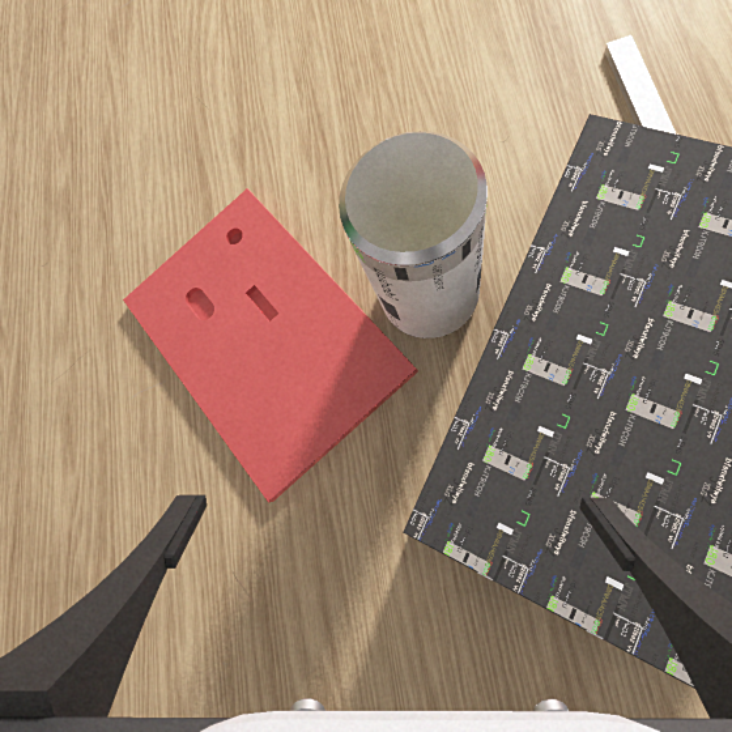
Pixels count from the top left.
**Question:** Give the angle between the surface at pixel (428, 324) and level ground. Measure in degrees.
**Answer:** 90°

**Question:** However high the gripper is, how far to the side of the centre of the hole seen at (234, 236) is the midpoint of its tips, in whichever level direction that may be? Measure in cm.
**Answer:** 23.1 cm

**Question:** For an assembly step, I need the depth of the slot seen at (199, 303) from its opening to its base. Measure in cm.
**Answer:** 0.5 cm

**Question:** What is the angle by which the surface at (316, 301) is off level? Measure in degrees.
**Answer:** 0°

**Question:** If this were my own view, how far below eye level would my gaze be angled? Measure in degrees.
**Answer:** 73°

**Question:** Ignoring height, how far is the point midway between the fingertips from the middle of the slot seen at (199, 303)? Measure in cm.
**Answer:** 21.1 cm

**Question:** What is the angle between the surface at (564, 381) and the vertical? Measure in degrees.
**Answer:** 90°

